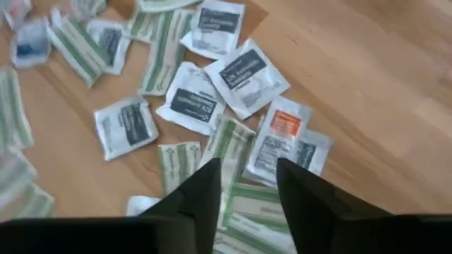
- Which one would leave more free room on a small plate if set down on it, the small packet at column 250, row 83 or the orange label at column 286, row 123?
- The orange label.
- If a gripper is opened to exactly fit the small packet at column 250, row 83 and then used on the orange label at column 286, row 123, would the opening be too narrow or too wide?
- Too wide.
